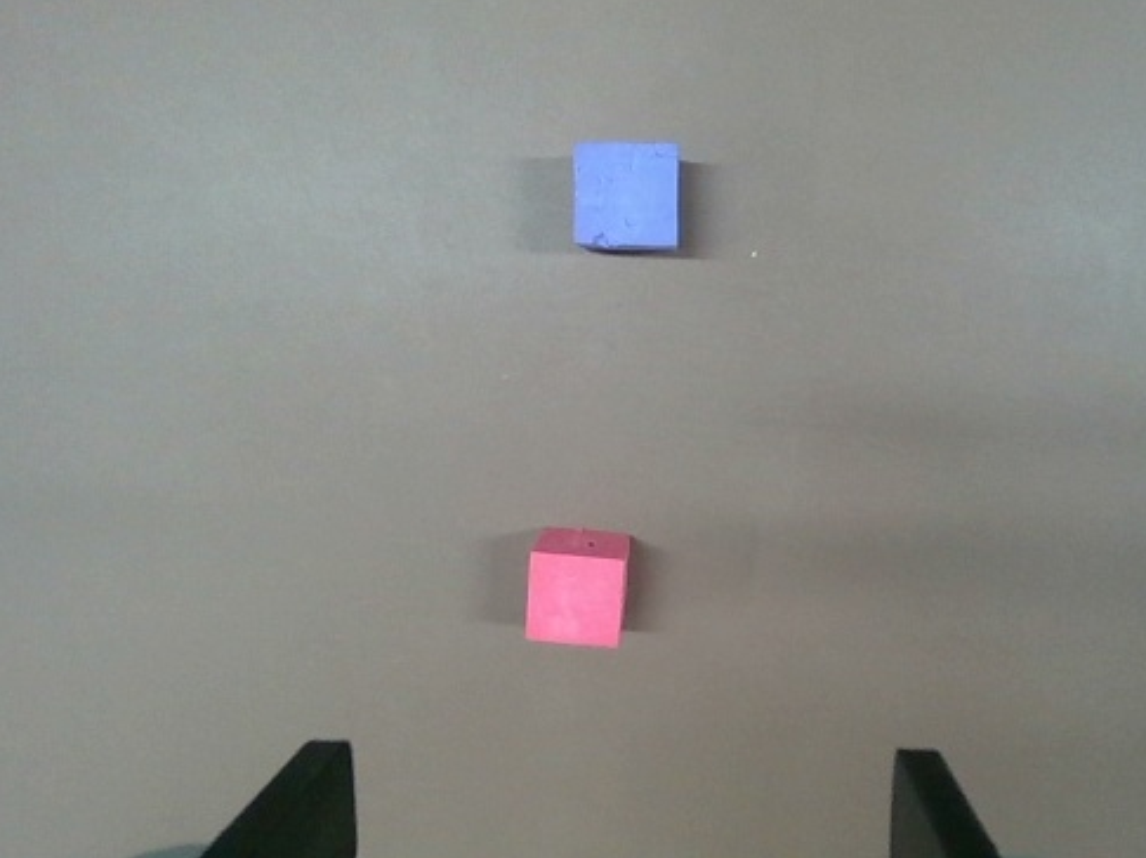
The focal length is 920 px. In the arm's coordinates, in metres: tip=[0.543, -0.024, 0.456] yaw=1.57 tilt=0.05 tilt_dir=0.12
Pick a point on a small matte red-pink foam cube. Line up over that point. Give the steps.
Small matte red-pink foam cube: at (576, 564)
Where the gripper would land: (663, 457)
Offset right in the image ~ -0.055 m
Offset up in the image ~ -0.060 m
Image right, in the arm's axes = (cos(yaw), sin(yaw)) = (cos(1.57), sin(1.57)) = (0.001, 1.000)
Image up, in the arm's axes = (-sin(yaw), cos(yaw)) = (-1.000, 0.001)
Move = offset right * image right + offset up * image up = -0.055 * (0.001, 1.000) + (-0.060) * (-1.000, 0.001) = (0.060, -0.055) m
Goal = tip + move = (0.543, -0.024) + (0.060, -0.055) = (0.603, -0.079) m
Length of the move = sqrt(0.060**2 + (-0.055)**2) = 0.081 m
Already lined up (within 0.02 m)? 0.081 >= 0.02, so no
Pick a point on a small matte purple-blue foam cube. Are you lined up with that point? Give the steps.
Small matte purple-blue foam cube: at (623, 180)
Where the gripper would land: (663, 457)
Offset right in the image ~ -0.018 m
Offset up in the image ~ 0.172 m
Image right, in the arm's axes = (cos(yaw), sin(yaw)) = (cos(1.57), sin(1.57)) = (0.001, 1.000)
Image up, in the arm's axes = (-sin(yaw), cos(yaw)) = (-1.000, 0.001)
Move = offset right * image right + offset up * image up = -0.018 * (0.001, 1.000) + 0.172 * (-1.000, 0.001) = (-0.172, -0.018) m
Goal = tip + move = (0.543, -0.024) + (-0.172, -0.018) = (0.371, -0.042) m
Length of the move = sqrt((-0.172)**2 + (-0.018)**2) = 0.173 m
Lined up (within 0.02 m)? 0.173 >= 0.02, so no
